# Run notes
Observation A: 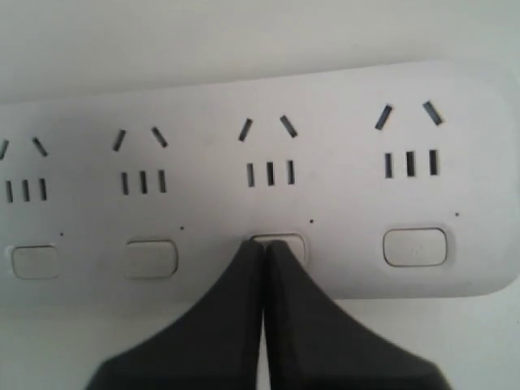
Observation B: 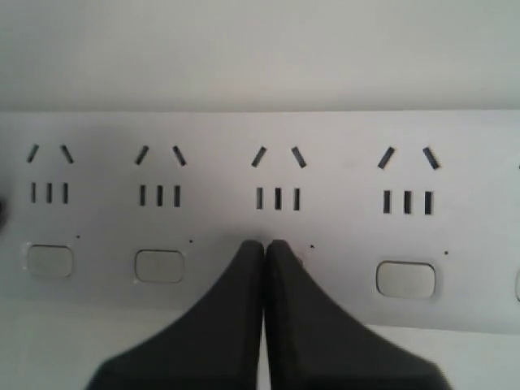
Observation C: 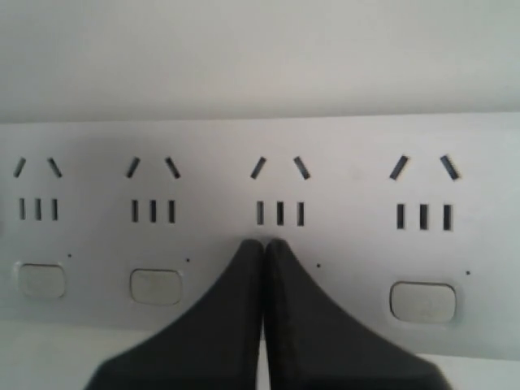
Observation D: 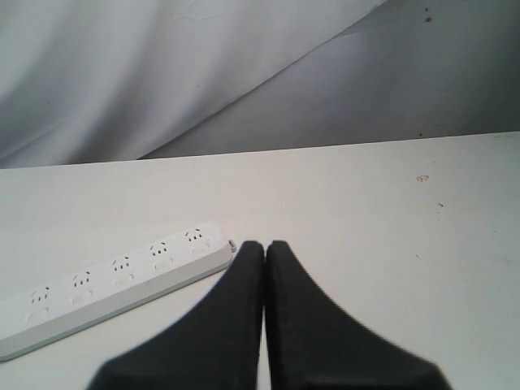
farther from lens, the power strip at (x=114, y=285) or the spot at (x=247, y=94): The spot at (x=247, y=94).
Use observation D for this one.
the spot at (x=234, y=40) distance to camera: 86.1 cm.
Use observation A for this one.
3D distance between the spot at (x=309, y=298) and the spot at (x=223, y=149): 6.0 cm.
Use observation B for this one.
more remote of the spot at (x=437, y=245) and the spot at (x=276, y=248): The spot at (x=437, y=245).
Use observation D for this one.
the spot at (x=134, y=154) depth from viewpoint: 105.3 cm.
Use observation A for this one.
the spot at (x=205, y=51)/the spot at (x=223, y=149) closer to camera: The spot at (x=223, y=149).
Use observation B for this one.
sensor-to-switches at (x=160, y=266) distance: 14.3 cm.
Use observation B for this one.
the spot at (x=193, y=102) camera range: 16.3 cm.
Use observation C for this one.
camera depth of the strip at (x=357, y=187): 11.4 cm.
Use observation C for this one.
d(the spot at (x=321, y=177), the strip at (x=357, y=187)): 1.1 cm.
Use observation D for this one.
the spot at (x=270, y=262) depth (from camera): 10.1 cm.
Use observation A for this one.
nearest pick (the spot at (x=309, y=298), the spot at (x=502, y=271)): The spot at (x=309, y=298).
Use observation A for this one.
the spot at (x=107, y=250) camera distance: 13.4 cm.
